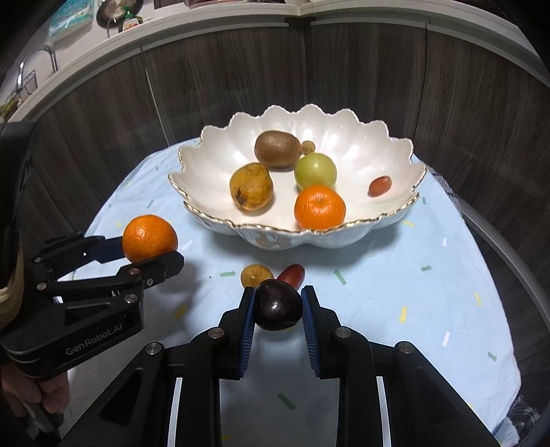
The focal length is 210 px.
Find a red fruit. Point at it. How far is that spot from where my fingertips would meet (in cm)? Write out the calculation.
Where the fingertips would meet: at (279, 295), depth ≈ 12.9 cm
Red fruit: at (293, 274), depth ≈ 16.9 cm
Ahead = object depth − fingertip depth = 16.9 − 12.9 = 4.0 cm
Right of the fingertips ≈ 1.1 cm
Down from the fingertips ≈ -0.6 cm
Total distance = √(ahead² + right² + down²) = √(4.0² + 1.1² + (-0.6)²) = 4.2 cm
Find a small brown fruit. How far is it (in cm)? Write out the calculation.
Location: (256, 275)
Edge pixels: (241, 282), (268, 268)
Apparent span = √((268 − 241)² + (282 − 268)²) = 30 px
Physical span ≈ 2.4 cm
Depth = focal length × physical span / apparent span = 210 × 2.4 / 30 = 16.8 cm
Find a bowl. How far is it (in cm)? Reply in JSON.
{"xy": [371, 144], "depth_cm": 25.8}
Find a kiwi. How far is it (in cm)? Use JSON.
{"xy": [277, 150], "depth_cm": 25.2}
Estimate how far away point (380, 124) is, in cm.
24.4
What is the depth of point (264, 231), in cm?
13.0
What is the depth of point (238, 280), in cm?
18.4
